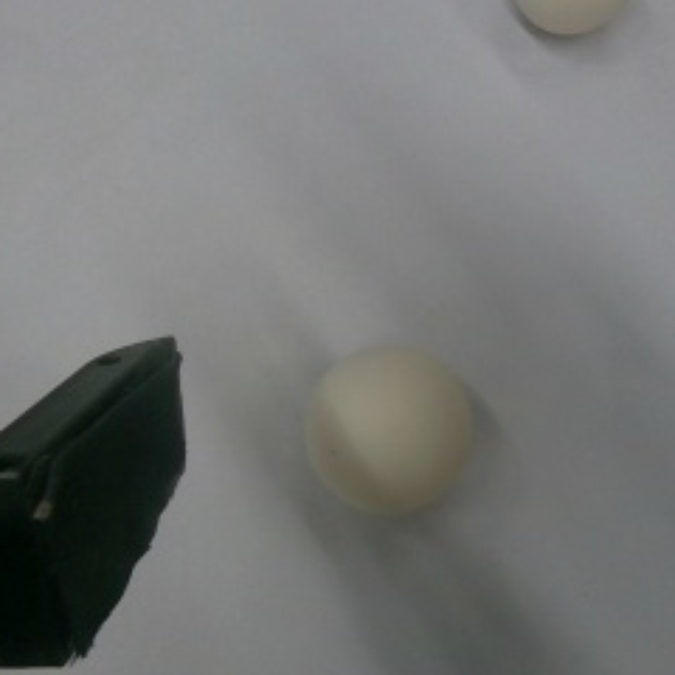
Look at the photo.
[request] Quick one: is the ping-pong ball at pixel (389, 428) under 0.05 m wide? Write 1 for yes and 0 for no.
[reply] 1
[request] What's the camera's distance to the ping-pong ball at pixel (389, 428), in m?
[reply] 0.132 m.
